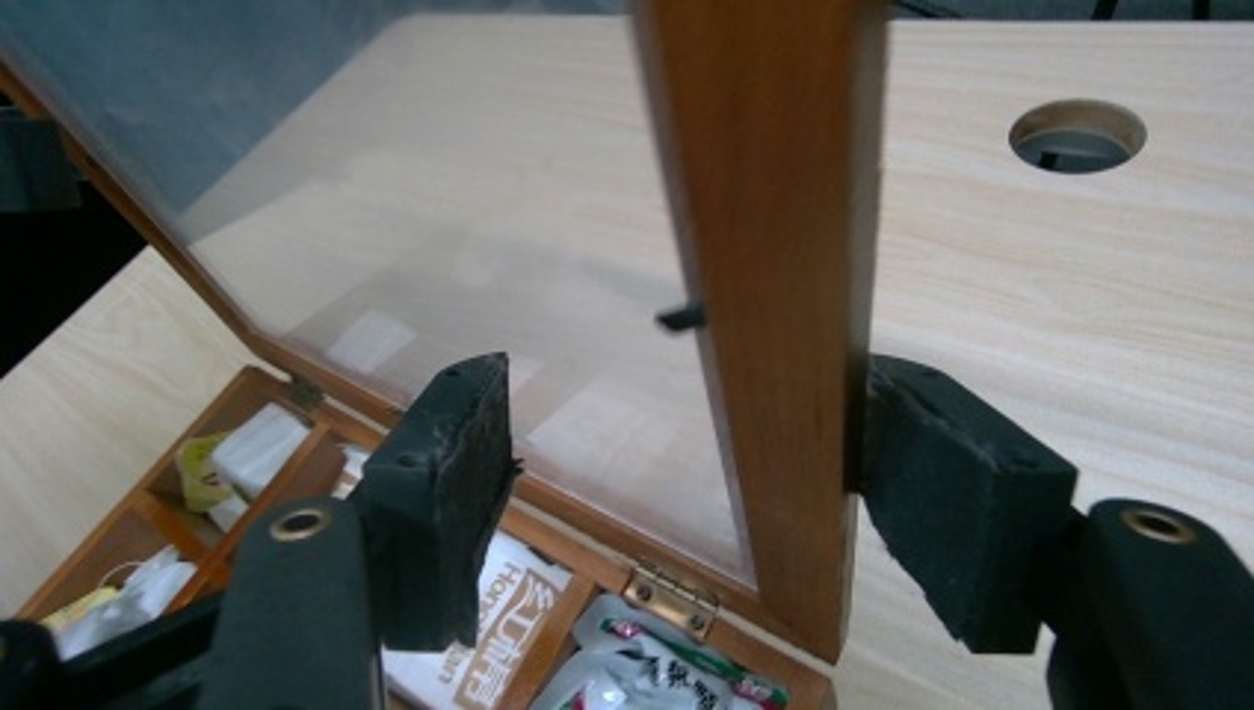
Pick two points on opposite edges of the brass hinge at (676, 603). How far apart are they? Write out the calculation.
True size ≈ 2.4 cm
Edges: (630, 580), (712, 621)
Size in the image = √((712 - 630)² + (621 - 580)²) = 92 px
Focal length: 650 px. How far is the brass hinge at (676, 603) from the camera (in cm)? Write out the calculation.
Depth = focal length × true size / size in the image = 650 × 2.4 / 92 = 17.0 cm
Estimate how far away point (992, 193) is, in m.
0.275
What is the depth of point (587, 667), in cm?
16.9
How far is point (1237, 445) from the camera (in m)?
0.194
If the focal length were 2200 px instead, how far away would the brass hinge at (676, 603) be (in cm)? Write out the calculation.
Depth = focal length × true size / size in the image = 2200 × 2.4 / 92 = 57.4 cm
